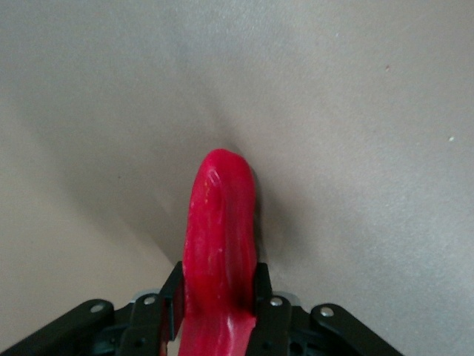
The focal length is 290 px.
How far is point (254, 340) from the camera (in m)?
0.087
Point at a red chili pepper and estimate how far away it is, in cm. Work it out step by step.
Pixel: (219, 259)
Edges: (184, 251), (256, 254)
Span in the image = √((256 − 184)² + (254 − 251)²) = 72 px
True span ≈ 3.5 cm
Distance from the camera = focal length × true span / span in the image = 290 × 3.5 / 72 = 14.1 cm
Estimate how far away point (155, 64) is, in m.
0.149
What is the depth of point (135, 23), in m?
0.147
